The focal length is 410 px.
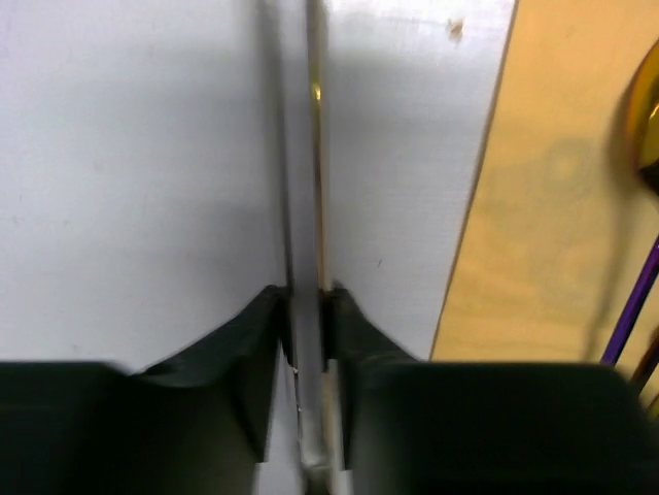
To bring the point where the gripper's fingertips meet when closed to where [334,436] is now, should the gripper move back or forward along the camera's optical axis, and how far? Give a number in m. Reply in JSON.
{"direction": "forward", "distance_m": 0.032}

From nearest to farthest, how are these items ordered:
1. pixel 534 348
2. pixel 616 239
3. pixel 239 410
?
pixel 239 410, pixel 616 239, pixel 534 348

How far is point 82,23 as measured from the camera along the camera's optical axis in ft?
0.378

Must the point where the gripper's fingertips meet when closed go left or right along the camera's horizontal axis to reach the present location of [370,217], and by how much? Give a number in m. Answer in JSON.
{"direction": "right", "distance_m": 0.022}

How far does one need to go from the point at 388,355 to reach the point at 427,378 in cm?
5.2

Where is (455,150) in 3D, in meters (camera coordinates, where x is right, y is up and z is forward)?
(0.042, 0.032, 0.126)

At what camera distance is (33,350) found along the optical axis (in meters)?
0.168

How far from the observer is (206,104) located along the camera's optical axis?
0.123 meters

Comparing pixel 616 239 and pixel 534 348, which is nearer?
pixel 616 239

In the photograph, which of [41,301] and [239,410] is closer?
[239,410]

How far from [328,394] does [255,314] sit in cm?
7.4

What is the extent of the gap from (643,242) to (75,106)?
191 millimetres

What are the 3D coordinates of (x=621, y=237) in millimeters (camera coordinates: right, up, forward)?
(102, 5, 135)

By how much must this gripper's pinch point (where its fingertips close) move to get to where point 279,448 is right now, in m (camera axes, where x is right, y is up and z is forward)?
(-0.014, -0.075, 0.039)

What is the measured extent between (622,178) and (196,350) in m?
0.136

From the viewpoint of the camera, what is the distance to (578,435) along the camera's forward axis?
0.030 m

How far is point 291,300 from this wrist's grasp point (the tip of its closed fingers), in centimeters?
0.7

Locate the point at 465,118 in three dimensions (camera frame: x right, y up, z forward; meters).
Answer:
(0.044, 0.040, 0.122)

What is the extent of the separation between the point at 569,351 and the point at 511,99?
0.330 feet

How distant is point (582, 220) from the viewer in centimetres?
13.3

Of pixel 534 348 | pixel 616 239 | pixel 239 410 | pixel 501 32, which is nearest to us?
pixel 239 410

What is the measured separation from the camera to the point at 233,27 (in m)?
0.114

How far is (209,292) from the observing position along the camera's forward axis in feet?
0.500

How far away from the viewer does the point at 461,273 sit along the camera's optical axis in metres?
0.144

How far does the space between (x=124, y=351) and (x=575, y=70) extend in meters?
0.188

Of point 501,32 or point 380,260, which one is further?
point 380,260

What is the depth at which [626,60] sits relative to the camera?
113 mm
